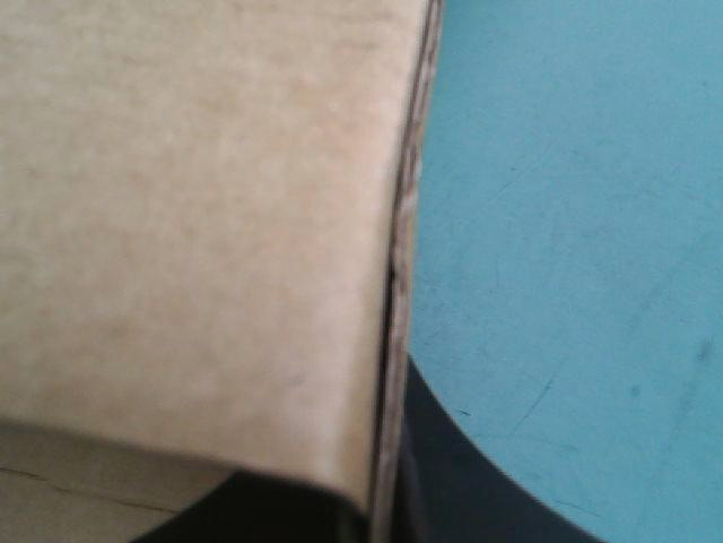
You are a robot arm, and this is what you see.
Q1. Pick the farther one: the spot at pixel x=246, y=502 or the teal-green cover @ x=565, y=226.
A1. the teal-green cover @ x=565, y=226

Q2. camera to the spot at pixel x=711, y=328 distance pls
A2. approximately 25.1 centimeters

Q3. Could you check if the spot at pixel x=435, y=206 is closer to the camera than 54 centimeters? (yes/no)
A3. yes

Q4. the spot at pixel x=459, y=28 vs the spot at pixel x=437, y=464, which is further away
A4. the spot at pixel x=459, y=28

